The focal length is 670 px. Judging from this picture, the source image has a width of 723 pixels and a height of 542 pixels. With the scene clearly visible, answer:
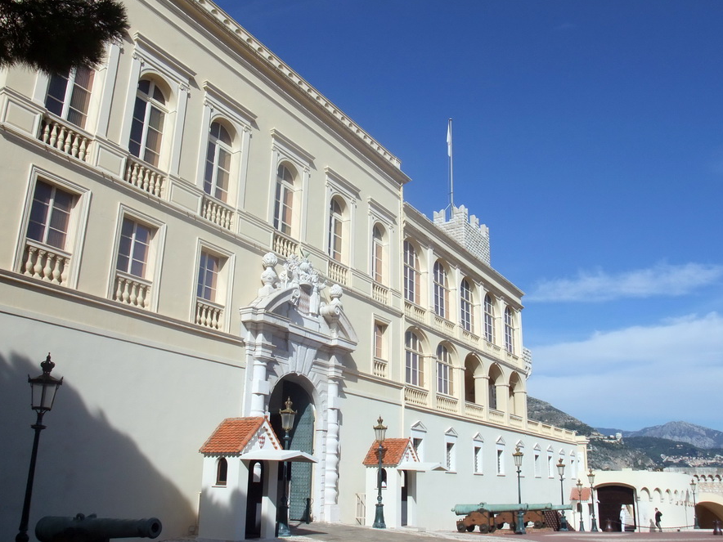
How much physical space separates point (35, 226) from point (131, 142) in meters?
3.65

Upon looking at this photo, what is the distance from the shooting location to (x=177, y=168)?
1709cm

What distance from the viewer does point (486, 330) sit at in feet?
116

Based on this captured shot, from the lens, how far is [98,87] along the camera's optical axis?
15530mm

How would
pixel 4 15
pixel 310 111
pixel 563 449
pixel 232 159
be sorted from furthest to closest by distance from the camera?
pixel 563 449, pixel 310 111, pixel 232 159, pixel 4 15

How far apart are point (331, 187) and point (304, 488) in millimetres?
10012

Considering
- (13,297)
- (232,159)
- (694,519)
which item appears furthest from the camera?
(694,519)

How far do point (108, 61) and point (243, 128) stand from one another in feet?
15.4

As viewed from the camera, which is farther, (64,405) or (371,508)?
(371,508)

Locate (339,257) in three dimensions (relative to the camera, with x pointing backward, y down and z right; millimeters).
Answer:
(-23307, -454, -780)

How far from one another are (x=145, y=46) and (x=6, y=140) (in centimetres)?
494

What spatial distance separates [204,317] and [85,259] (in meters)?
3.67

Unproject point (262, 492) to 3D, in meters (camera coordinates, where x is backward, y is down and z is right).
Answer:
(-14.99, 5.01, -2.22)

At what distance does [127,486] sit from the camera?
13890mm

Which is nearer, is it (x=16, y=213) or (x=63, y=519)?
(x=63, y=519)

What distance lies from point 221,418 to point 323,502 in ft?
16.4

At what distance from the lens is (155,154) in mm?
16998

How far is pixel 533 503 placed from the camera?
31353 millimetres

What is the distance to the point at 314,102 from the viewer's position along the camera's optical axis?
22.6 meters

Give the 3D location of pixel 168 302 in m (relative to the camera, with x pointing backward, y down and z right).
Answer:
(-15.99, 0.76, -4.59)

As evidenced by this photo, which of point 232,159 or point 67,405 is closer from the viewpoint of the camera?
point 67,405

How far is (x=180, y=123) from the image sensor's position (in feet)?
57.2

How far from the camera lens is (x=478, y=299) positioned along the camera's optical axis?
34646 millimetres
